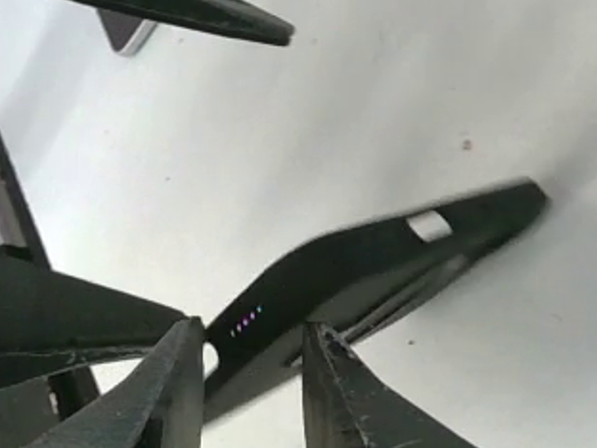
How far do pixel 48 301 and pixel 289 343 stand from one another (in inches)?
3.26

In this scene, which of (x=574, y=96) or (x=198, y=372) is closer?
(x=198, y=372)

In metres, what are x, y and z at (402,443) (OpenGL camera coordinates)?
(0.012, -0.025, -0.085)

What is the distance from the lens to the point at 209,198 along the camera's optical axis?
0.393 meters

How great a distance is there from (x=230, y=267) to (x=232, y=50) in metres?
0.118

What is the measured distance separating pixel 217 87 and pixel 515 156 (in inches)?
7.27

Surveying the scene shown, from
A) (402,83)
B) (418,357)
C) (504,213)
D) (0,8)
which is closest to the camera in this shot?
(504,213)

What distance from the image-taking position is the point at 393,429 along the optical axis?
0.294ft

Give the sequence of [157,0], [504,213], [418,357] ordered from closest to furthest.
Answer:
1. [157,0]
2. [504,213]
3. [418,357]

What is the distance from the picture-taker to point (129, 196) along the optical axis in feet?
1.467

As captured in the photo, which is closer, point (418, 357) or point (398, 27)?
point (418, 357)

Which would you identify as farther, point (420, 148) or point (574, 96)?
point (420, 148)

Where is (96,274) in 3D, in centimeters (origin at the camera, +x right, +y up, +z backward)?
(-12.5, -3.1, -45.7)

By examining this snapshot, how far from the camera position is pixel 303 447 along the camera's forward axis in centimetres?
31.9

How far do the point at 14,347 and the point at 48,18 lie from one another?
435 mm

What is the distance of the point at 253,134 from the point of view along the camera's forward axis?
1.237 ft

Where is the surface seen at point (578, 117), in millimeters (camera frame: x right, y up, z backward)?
(95, 36, -261)

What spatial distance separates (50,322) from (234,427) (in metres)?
0.161

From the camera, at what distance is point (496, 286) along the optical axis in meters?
0.270

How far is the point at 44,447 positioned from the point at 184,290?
0.312 m

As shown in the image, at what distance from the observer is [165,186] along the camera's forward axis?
1.383 ft

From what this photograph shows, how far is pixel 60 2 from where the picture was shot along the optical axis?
0.559 metres

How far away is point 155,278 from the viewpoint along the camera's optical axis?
1.358 feet
